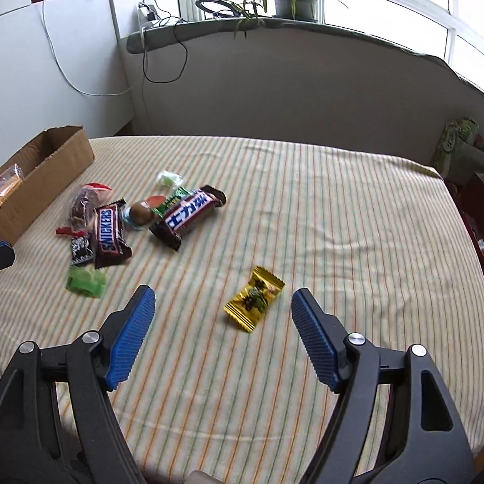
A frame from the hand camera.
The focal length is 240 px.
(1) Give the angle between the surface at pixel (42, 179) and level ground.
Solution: Approx. 80°
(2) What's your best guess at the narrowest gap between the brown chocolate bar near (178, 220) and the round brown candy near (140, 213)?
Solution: Approx. 0.016 meters
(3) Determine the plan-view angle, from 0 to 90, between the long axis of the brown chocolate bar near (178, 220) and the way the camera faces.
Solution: Approx. 39°
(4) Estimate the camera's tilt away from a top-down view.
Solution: Approx. 37°
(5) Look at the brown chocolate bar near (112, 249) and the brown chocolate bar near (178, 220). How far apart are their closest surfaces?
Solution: Approx. 0.025 meters
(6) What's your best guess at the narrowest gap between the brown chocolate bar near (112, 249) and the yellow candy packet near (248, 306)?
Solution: Approx. 0.103 meters
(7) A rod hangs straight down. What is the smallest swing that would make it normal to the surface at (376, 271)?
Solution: Approx. 0°
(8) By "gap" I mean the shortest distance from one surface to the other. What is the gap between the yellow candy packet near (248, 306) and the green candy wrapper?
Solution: Approx. 0.111 meters
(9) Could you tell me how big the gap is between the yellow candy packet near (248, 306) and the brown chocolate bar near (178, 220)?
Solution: Approx. 0.072 meters
